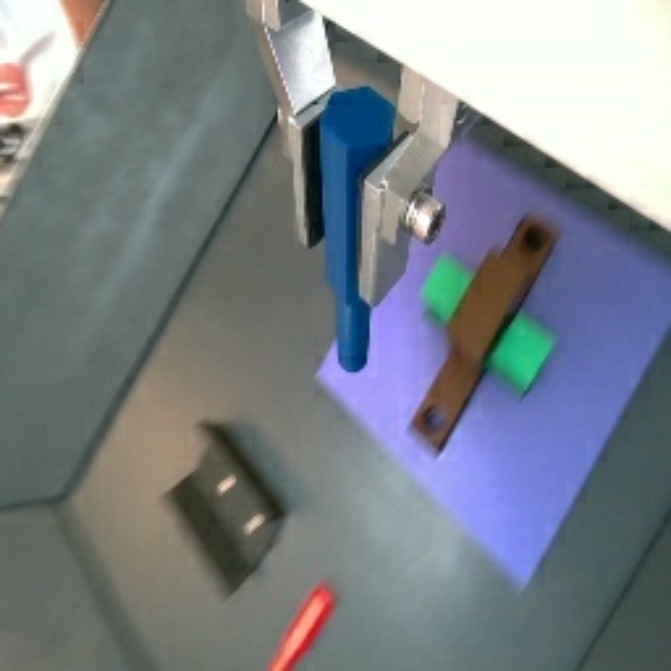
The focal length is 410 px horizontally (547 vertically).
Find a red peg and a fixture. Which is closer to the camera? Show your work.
Red peg: pixel (305, 627), depth ≈ 41.6 cm
Fixture: pixel (234, 507), depth ≈ 47.8 cm
Depths: 41.6 < 47.8
Answer: red peg
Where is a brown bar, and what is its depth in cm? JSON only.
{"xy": [483, 328], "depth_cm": 29.7}
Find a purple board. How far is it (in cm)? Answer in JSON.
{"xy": [593, 397], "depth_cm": 33.5}
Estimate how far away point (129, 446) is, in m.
0.551
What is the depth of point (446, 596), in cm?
39.6
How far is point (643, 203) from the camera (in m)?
0.061
